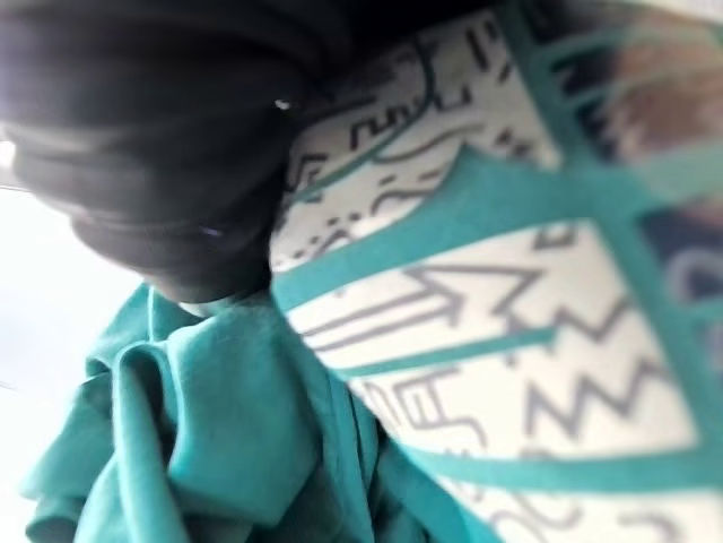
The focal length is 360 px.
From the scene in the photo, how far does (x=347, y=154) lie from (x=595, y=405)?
55mm

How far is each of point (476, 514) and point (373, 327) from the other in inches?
1.47

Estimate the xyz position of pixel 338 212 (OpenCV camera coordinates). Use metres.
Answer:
(-0.001, -0.014, 0.065)

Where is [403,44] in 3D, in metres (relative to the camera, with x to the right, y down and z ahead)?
(0.011, -0.045, 0.066)

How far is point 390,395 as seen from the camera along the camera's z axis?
0.208 ft

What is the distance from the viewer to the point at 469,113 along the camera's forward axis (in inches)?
2.26

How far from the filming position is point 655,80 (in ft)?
0.15

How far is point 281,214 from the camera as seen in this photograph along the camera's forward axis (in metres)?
0.07

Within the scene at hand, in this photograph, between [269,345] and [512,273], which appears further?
[269,345]

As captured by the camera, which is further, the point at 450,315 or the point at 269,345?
the point at 269,345

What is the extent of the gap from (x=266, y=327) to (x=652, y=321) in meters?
0.07

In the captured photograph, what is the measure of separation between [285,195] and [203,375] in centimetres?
4.0

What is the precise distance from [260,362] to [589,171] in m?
0.07

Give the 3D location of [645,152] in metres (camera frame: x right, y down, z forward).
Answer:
(0.039, -0.018, 0.046)

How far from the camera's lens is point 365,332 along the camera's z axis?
6.2cm

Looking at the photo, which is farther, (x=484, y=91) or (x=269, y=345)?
(x=269, y=345)

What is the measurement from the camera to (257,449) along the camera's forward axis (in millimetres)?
73

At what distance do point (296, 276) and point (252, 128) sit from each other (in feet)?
0.09

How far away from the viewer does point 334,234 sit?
6.5 centimetres

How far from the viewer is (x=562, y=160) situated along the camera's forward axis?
0.05 metres

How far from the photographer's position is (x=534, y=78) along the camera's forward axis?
0.05 metres
